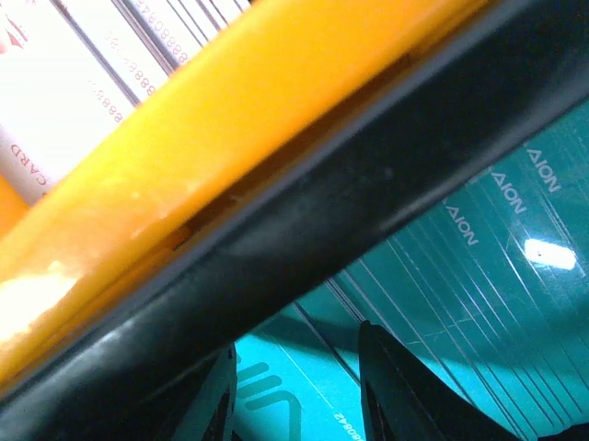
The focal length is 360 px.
Please estimate how far pixel (x=486, y=340) lies from pixel (x=546, y=369). Report lengths in millimetres. No need to be exact.
=> around 19 millimeters
Which is the closer of the two, pixel (x=496, y=322) or pixel (x=166, y=316)?
=> pixel (x=166, y=316)
Camera distance of pixel (x=526, y=247), in millimetres? No need to be exact.
=> around 92 millimeters
Which is nearest the camera out of pixel (x=222, y=380) and pixel (x=546, y=369)?
=> pixel (x=222, y=380)
How far does the camera sit from pixel (x=135, y=49), in millimetres? No need to be exact.
=> around 85 millimeters
